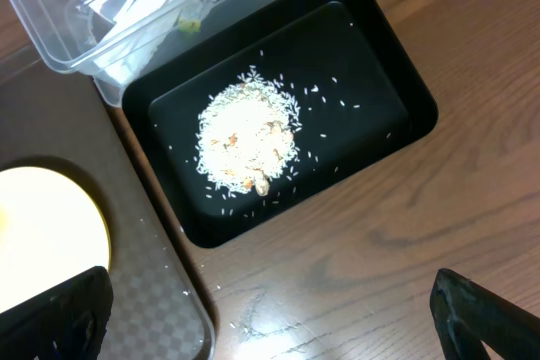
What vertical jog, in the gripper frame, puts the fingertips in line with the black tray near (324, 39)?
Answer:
63 millimeters up
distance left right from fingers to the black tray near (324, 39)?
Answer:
60 millimeters to the right
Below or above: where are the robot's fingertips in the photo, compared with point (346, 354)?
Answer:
above
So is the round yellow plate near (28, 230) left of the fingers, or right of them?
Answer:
left
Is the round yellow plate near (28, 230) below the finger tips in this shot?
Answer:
no
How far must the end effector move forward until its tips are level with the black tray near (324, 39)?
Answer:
311 millimeters
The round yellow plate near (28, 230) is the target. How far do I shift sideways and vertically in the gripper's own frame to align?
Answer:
271 millimeters to the left / 133 millimeters down
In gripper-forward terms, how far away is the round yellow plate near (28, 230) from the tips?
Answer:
232 millimeters
